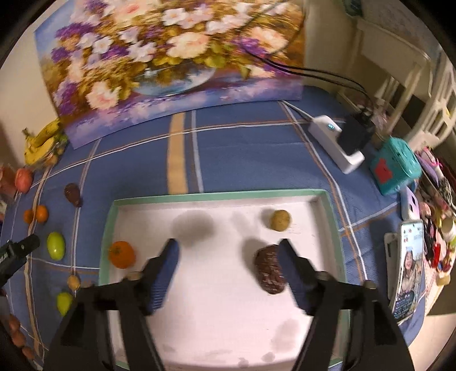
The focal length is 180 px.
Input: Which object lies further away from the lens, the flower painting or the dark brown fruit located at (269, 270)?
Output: flower painting
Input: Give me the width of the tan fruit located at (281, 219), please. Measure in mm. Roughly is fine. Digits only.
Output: 26
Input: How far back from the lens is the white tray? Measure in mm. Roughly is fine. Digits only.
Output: 211
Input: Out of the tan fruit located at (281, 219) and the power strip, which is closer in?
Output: tan fruit
